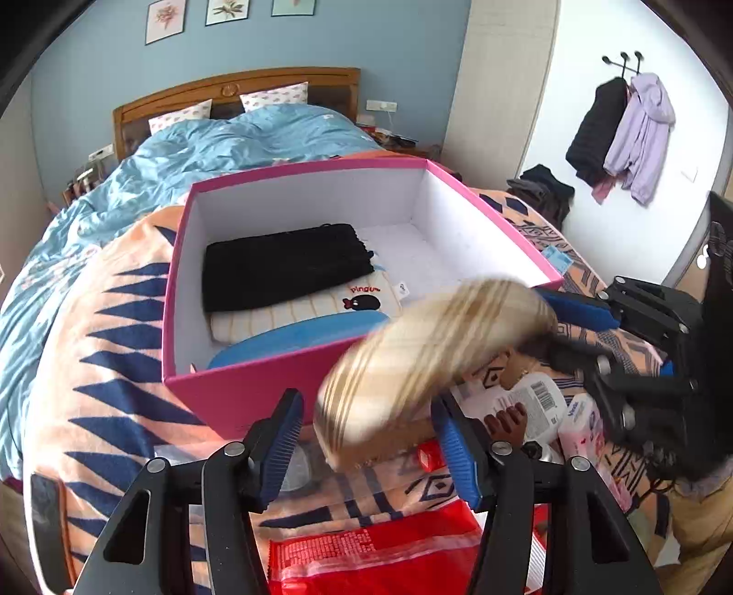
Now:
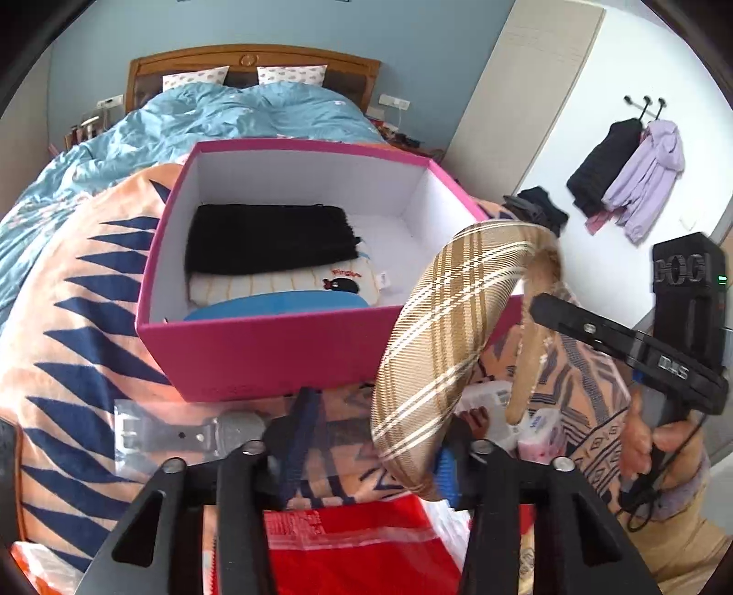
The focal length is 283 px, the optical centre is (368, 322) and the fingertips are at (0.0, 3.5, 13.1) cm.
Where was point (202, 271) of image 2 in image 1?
[221, 310]
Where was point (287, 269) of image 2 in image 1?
[304, 294]
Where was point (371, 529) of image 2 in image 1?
[421, 541]
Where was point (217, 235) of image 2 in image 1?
[230, 272]
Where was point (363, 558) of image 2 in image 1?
[415, 570]
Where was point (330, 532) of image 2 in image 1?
[380, 548]
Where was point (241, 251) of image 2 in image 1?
[256, 284]
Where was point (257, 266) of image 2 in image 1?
[274, 296]
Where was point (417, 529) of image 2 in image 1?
[466, 534]
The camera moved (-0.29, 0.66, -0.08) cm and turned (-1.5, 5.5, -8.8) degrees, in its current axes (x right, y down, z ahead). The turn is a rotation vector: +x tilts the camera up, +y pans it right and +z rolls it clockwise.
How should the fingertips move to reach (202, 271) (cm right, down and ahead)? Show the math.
Same point in image 1: (221, 310)
Lens distortion: too large to triangulate
Depth by eye ≈ 22.3 cm
Right of the camera ≈ -15.2 cm
Down from the camera ≈ -4.7 cm
Offset = (right, down, depth) - fingertips = (-15.2, -4.7, 22.3) - (0.0, 3.5, 13.1) = (-15.2, -8.2, 9.2) cm
Would the fingertips close on that exact spot? no
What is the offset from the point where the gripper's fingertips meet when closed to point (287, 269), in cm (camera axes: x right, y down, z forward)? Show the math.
Same point in image 1: (304, 294)
Lens distortion: small
Without the rotation = (304, 294) rotated by (1.5, -5.5, 8.8) degrees = (280, 274)
Parallax in x = 280 - 287 = -7 px, too small to triangulate
Depth by eye ≈ 26.0 cm
Right of the camera ≈ -7.8 cm
Down from the camera ≈ -5.1 cm
Offset = (right, down, depth) - fingertips = (-7.8, -5.1, 26.0) - (0.0, 3.5, 13.1) = (-7.8, -8.6, 12.9) cm
Would the fingertips close on that exact spot? no
